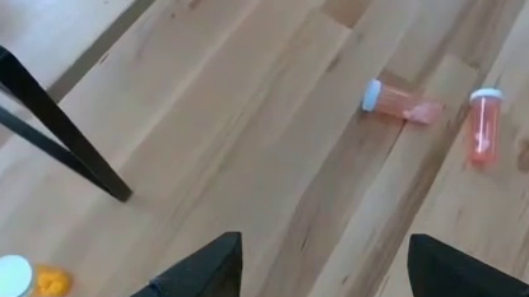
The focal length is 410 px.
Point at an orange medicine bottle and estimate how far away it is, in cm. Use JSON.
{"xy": [487, 97], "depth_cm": 35.7}
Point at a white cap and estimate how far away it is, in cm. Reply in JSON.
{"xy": [8, 275], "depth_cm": 23.9}
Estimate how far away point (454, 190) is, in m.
0.350
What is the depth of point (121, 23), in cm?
20.5
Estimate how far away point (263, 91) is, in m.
0.362
